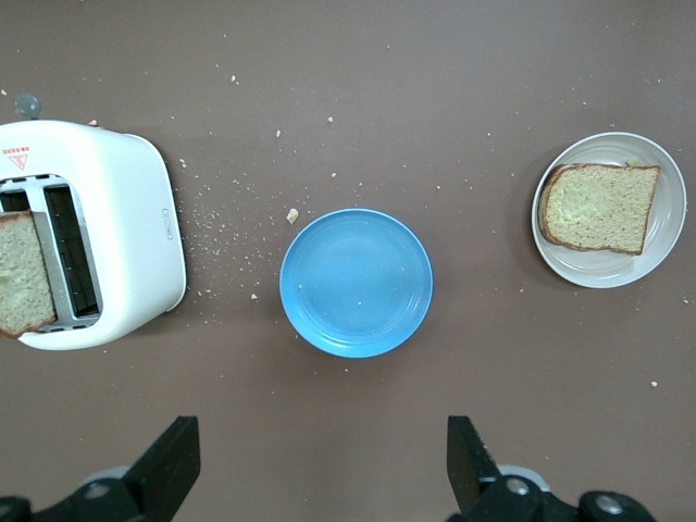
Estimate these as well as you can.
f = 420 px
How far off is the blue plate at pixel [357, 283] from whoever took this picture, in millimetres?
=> The estimated depth of the blue plate at pixel [357, 283] from the camera is 565 millimetres.
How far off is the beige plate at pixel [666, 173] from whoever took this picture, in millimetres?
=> The estimated depth of the beige plate at pixel [666, 173] from the camera is 530 millimetres.
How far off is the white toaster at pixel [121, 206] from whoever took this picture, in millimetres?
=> The estimated depth of the white toaster at pixel [121, 206] from the camera is 414 millimetres.
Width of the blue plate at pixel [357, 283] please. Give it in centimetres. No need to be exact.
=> To fit around the blue plate at pixel [357, 283], the fingers should spread 20 centimetres.
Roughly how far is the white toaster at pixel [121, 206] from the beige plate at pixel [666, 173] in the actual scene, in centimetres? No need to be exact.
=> Measured point to point, the white toaster at pixel [121, 206] and the beige plate at pixel [666, 173] are 64 centimetres apart.
